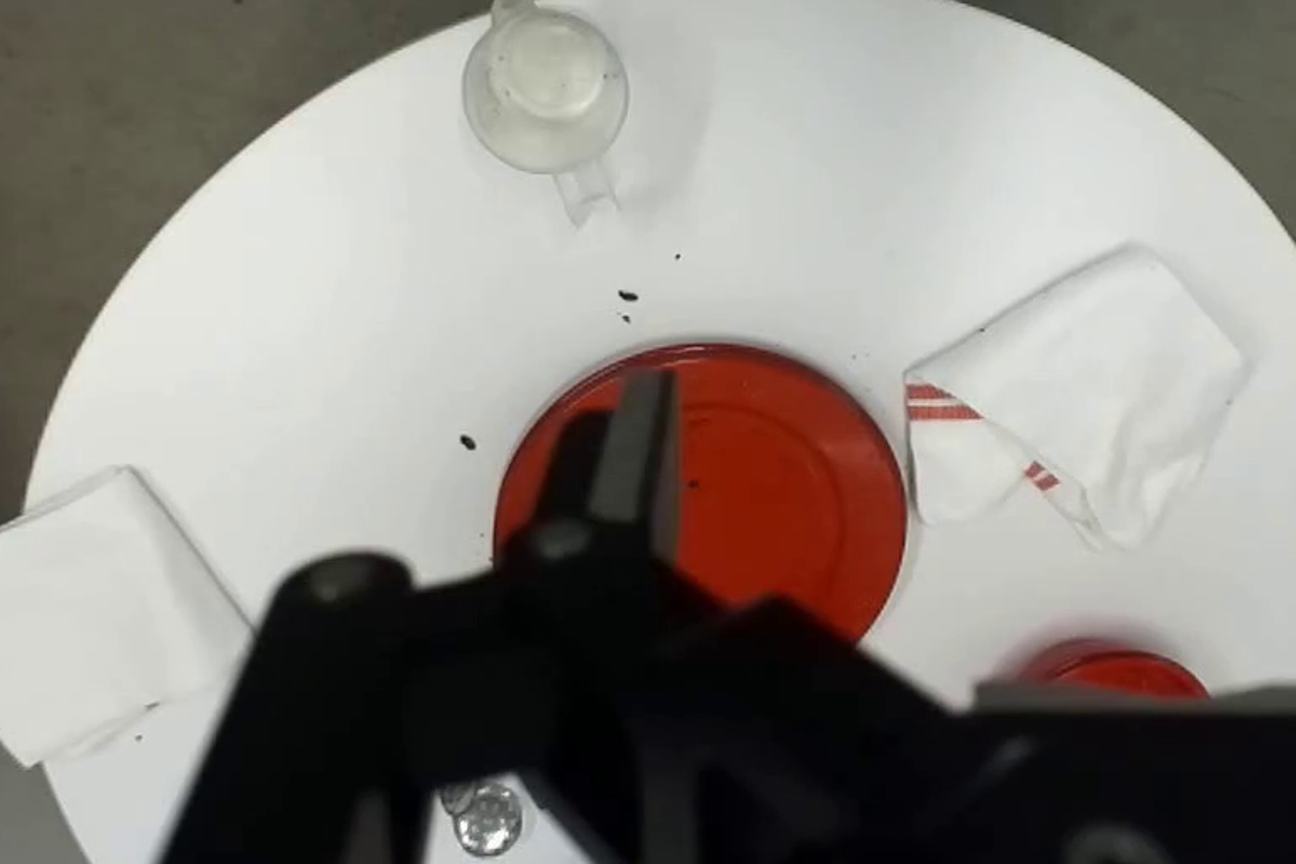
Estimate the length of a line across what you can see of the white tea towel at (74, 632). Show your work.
Real span ≈ 14.9 cm
Edges: (15, 521), (124, 725)
Apparent span = √((124 − 15)² + (725 − 521)²) = 231 px
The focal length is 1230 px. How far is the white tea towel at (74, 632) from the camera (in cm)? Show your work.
Depth = focal length × real span / apparent span = 1230 × 14.9 / 231 = 79.3 cm
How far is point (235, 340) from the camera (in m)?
0.722
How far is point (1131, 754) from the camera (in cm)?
9.2
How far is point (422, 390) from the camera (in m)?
0.744
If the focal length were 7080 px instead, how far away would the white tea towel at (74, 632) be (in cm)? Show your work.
Depth = focal length × real span / apparent span = 7080 × 14.9 / 231 = 456.7 cm
